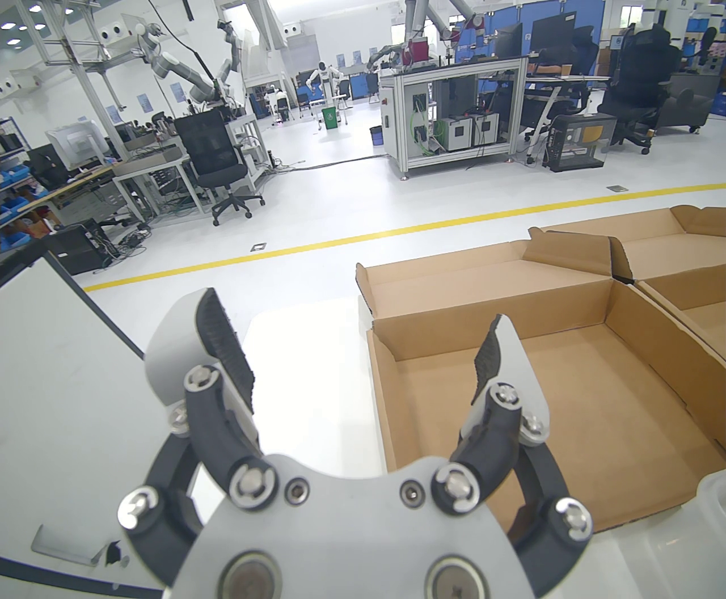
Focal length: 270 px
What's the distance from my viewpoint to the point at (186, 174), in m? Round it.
It's about 2.91 m away.
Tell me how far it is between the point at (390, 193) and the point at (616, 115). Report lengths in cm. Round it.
Around 237 cm.
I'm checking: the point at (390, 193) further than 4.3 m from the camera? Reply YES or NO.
NO
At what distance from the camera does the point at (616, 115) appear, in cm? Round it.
241 cm or so.
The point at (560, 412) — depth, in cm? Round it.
Maybe 28 cm.
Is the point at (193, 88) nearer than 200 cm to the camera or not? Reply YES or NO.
NO
